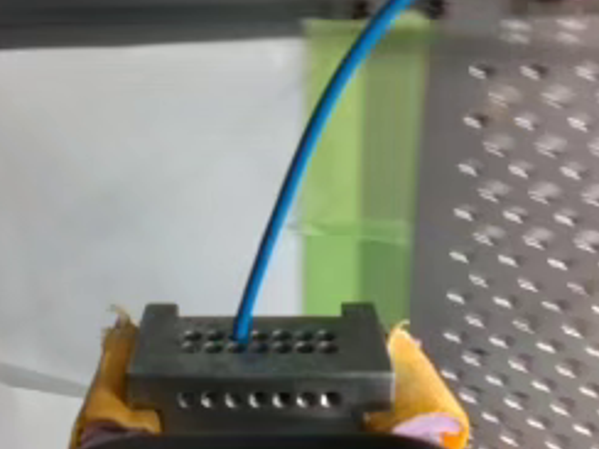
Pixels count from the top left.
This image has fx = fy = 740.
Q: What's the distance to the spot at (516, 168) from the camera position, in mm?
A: Around 317 millimeters
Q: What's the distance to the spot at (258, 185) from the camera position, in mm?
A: Around 349 millimeters
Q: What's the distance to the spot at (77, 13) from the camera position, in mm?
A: Around 352 millimeters
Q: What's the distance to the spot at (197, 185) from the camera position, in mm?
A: Around 357 millimeters
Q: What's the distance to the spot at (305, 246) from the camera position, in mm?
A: Around 351 millimeters
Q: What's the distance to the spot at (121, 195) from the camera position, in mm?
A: Around 371 millimeters
